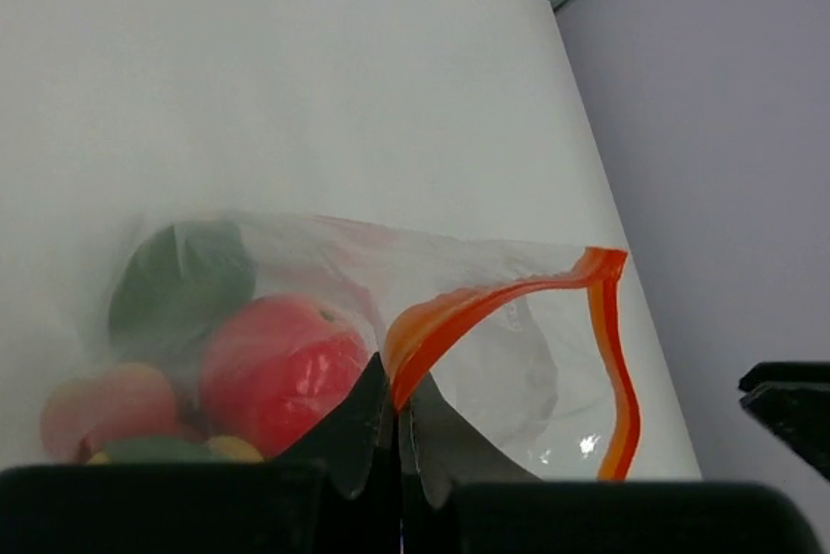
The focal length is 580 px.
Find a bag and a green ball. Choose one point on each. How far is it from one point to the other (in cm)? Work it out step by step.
Bag: at (358, 290), depth ≈ 41.6 cm
Green ball: at (147, 310), depth ≈ 31.6 cm
Gap in the image plane ≈ 11.1 cm
Depth gap = 41.6 − 31.6 = 10.0 cm
Total distance = √(gap in the image plane² + depth gap²) = √(11.1² + 10.0²) = 14.9 cm
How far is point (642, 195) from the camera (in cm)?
70.2
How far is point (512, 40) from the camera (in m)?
0.666
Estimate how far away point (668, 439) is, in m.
0.614
